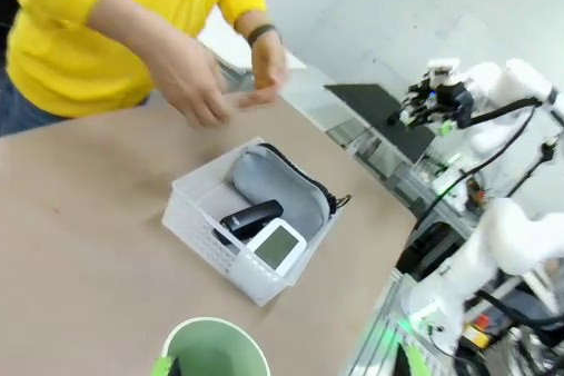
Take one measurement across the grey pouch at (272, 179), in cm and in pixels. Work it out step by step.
Physical size ≈ 18.8 cm
Opposite edges: (241, 158), (329, 218)
Size in pixels = √((329 - 241)² + (218 - 158)²) = 107 px
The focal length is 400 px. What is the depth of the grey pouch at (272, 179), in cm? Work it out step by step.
Depth = focal length · physical size / size in pixels = 400 · 18.8 / 107 = 70.3 cm
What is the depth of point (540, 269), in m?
1.921
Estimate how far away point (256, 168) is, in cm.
70.8
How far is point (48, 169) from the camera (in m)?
0.532
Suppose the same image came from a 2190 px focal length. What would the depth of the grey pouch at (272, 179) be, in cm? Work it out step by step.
Depth = focal length · physical size / size in pixels = 2190 · 18.8 / 107 = 384.8 cm
